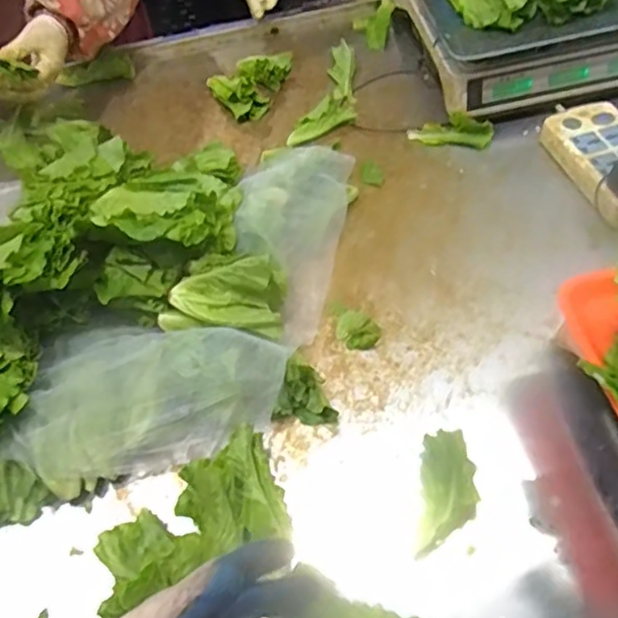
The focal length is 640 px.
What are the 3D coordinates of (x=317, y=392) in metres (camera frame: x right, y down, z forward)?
(0.008, 0.084, 0.636)

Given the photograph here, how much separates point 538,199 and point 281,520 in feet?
1.632

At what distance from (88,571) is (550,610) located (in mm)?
404

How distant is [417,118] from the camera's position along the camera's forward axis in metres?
0.910

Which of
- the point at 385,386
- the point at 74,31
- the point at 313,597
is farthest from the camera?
the point at 74,31

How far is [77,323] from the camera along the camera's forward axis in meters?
0.663

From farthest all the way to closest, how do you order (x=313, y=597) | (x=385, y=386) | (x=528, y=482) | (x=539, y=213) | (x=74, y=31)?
(x=74, y=31), (x=539, y=213), (x=385, y=386), (x=528, y=482), (x=313, y=597)

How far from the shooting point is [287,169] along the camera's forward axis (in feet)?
2.389

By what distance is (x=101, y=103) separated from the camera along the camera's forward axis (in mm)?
976

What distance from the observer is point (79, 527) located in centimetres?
59.9

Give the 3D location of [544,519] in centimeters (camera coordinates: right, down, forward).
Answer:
(21.1, 18.8, 56.8)

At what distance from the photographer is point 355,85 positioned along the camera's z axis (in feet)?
3.057

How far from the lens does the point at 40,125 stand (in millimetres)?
953

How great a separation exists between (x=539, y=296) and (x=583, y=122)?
262mm

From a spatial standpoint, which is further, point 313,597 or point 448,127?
point 448,127

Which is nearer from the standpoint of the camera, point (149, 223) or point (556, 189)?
point (149, 223)

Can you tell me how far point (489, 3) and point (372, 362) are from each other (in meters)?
0.487

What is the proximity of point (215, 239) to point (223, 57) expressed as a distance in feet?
1.548

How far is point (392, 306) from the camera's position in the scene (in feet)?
2.331

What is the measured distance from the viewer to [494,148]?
841 mm

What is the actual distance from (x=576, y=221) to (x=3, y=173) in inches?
30.15

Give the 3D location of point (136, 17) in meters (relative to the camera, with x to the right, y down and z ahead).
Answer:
(-0.280, -0.474, 1.033)

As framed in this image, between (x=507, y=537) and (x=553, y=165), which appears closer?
(x=507, y=537)
